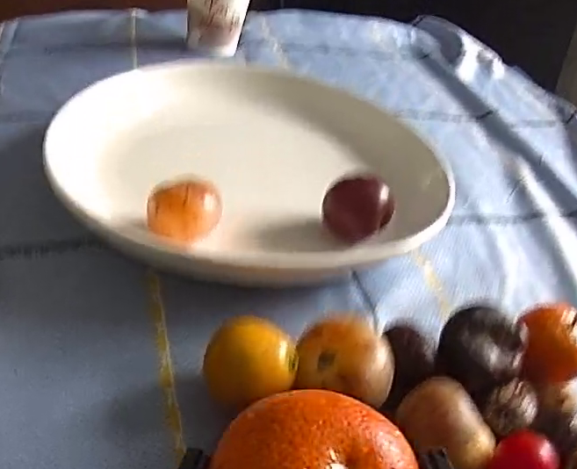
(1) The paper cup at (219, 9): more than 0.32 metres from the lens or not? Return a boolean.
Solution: True
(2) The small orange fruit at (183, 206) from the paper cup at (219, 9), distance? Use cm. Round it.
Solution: 33 centimetres.
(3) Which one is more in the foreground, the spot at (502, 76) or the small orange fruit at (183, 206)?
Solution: The small orange fruit at (183, 206).
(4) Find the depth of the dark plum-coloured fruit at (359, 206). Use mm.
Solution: 293 millimetres.
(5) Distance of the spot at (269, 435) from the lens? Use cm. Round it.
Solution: 11 centimetres.
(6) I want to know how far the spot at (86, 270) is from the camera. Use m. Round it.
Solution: 0.27 metres.
